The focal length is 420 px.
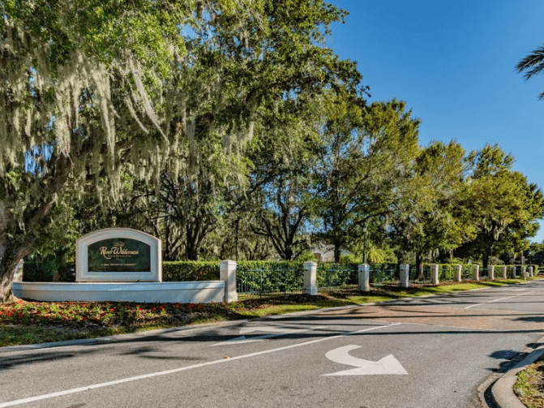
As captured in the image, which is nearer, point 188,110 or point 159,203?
point 188,110

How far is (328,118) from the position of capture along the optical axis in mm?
22881

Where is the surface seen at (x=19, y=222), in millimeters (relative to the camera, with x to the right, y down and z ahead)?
(-8050, 597, 14348)

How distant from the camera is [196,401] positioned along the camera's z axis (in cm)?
515

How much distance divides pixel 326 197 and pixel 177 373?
18193 mm

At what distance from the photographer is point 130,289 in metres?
15.1

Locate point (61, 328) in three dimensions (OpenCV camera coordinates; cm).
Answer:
(-521, 310, 1103)

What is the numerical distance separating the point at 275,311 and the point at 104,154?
7732 millimetres

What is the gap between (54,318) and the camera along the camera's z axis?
1188 centimetres

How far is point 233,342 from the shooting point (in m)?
9.16

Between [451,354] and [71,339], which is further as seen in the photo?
[71,339]

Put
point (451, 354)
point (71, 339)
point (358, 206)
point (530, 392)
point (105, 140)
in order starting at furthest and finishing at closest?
point (358, 206)
point (105, 140)
point (71, 339)
point (451, 354)
point (530, 392)

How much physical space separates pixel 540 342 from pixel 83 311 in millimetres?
12094

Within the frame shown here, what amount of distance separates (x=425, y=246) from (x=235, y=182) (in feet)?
46.3

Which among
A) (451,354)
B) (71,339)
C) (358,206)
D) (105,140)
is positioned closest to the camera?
(451,354)

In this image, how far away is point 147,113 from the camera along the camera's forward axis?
12041 millimetres

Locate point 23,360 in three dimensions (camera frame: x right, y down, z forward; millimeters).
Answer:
(-4275, 2723, 7760)

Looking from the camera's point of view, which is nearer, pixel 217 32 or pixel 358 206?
pixel 217 32

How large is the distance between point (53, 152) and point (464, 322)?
14332 millimetres

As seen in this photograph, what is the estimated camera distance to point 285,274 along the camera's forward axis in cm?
1990

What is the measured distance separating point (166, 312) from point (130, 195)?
13.2 m

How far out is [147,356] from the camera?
310 inches

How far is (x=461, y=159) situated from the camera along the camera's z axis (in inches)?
1159
